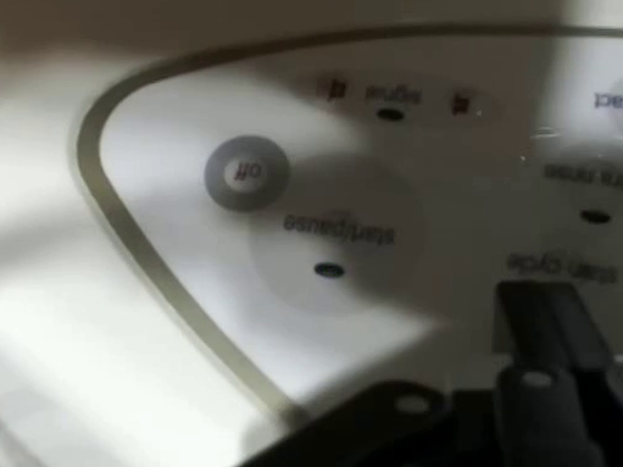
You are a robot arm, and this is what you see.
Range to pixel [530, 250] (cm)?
18.4
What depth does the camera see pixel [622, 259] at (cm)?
18.1
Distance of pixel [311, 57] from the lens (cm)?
21.2
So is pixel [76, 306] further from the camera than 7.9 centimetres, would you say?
Yep
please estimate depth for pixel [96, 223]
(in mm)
198
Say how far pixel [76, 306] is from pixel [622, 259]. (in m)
0.115
